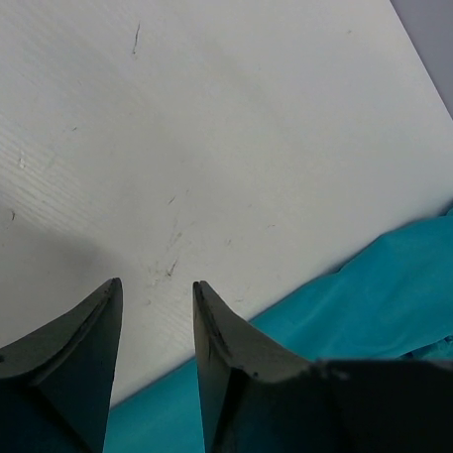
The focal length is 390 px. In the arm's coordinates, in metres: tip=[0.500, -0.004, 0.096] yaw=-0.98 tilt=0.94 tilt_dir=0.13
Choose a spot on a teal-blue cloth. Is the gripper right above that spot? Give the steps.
Teal-blue cloth: at (412, 296)
Spot straight below the gripper: (93, 263)
Gap right in the picture ≈ 0.286 m
Gap up in the picture ≈ -0.045 m
Picture right, in the arm's axes = (cos(yaw), sin(yaw)) = (cos(-0.98), sin(-0.98)) = (0.557, -0.830)
Picture up, in the arm's axes = (-sin(yaw), cos(yaw)) = (0.830, 0.557)
Move = gap right × picture right + gap up × picture up = 0.286 × (0.557, -0.830) + (-0.045) × (0.830, 0.557) = (0.122, -0.262) m
Target = tip + move = (0.500, -0.004) + (0.122, -0.262) = (0.622, -0.266) m
Distance to move = √(0.122² + (-0.262)²) = 0.289 m
Lined up (within 0.02 m)? 0.289 ≥ 0.02, so no
